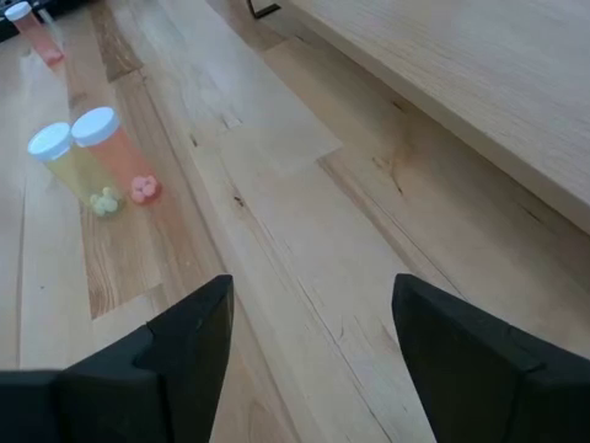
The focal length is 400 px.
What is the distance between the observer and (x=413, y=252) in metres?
0.193

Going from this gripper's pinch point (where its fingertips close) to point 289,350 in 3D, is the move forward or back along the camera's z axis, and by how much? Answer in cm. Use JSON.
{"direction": "forward", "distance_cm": 6.8}

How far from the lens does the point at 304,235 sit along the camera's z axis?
215 millimetres

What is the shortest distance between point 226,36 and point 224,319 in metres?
0.362

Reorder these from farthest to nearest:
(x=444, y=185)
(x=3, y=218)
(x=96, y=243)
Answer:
1. (x=3, y=218)
2. (x=96, y=243)
3. (x=444, y=185)

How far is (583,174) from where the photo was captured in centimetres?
14.5

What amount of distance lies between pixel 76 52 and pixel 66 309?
373mm

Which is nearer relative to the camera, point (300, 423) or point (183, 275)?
point (300, 423)

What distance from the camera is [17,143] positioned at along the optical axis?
362 mm

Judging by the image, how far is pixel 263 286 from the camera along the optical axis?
0.201m

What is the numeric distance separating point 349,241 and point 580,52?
0.133m

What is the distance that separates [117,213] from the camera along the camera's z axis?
265mm

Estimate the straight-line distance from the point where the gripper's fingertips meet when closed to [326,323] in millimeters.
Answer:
77

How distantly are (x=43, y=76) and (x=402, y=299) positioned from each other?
1.644 feet

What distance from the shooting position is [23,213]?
0.955 ft

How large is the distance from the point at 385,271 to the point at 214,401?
0.400 feet

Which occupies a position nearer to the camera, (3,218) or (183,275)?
(183,275)

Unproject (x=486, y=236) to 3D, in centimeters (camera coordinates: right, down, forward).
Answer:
(8.9, 0.7, 18.9)

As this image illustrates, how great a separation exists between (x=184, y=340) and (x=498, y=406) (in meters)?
0.052

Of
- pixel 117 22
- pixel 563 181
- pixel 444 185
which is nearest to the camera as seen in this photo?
pixel 563 181

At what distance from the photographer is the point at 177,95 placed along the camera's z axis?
13.43 inches

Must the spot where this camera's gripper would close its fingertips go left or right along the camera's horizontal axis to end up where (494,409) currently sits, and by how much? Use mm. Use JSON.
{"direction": "right", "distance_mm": 26}

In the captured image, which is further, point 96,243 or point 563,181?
point 96,243

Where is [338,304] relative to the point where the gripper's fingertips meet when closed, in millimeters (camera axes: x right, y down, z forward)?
(14, 20, 76)

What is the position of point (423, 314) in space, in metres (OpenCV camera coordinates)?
(0.028, 0.020, 0.088)

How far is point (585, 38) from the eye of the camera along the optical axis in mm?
186

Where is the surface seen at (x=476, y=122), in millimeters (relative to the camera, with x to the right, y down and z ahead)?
(77, -42, 172)
